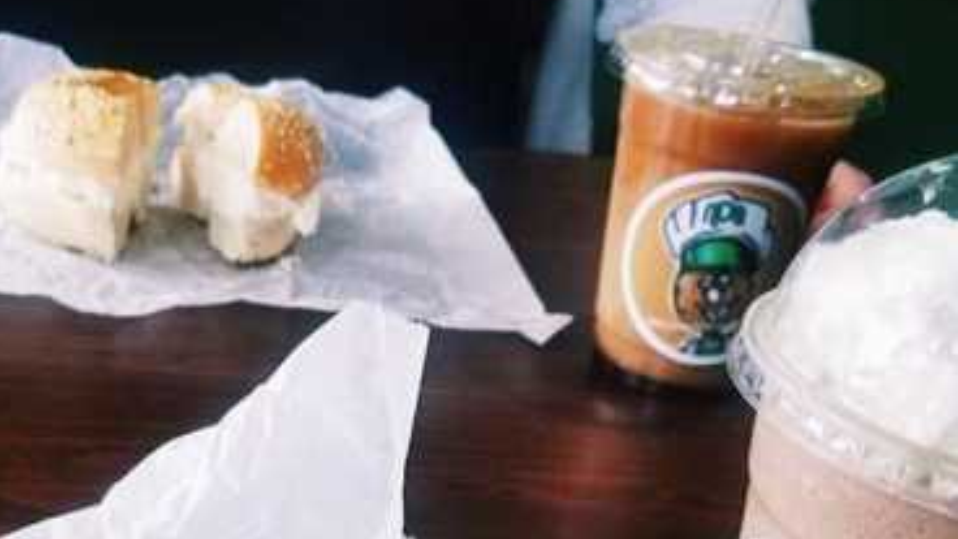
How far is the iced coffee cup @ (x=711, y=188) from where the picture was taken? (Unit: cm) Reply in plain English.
Around 70.3 centimeters.
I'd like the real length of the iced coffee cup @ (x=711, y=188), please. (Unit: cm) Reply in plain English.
It comes to about 11.1 centimeters.
